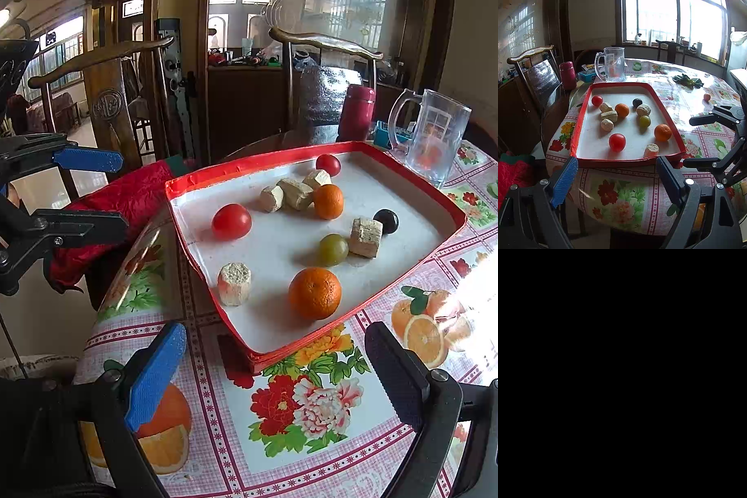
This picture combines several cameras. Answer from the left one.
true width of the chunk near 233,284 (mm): 23
